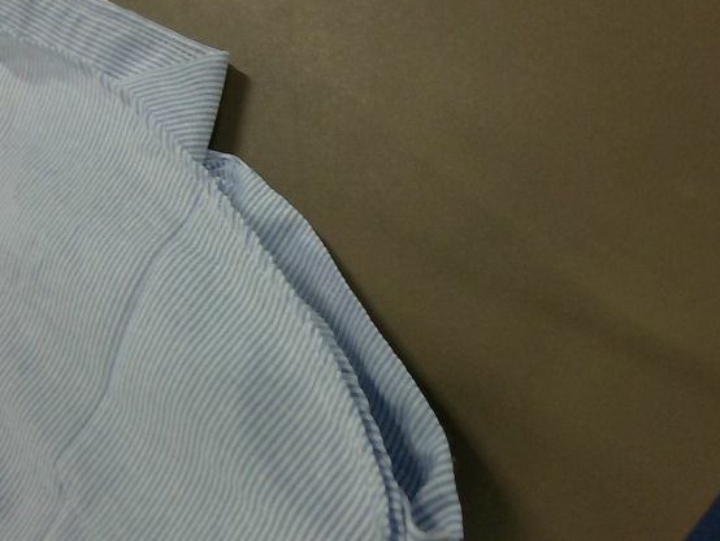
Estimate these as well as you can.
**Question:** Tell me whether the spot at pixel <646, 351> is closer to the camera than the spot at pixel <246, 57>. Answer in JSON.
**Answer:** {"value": true}

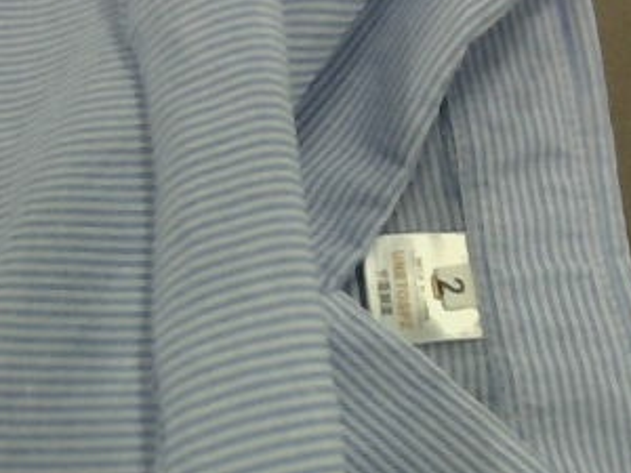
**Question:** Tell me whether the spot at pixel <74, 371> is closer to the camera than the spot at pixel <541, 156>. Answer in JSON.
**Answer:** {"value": true}

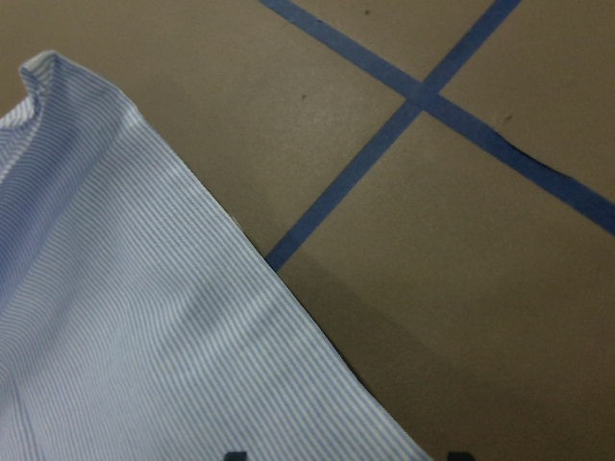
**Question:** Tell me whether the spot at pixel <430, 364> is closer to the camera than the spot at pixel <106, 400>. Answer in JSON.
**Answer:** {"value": true}

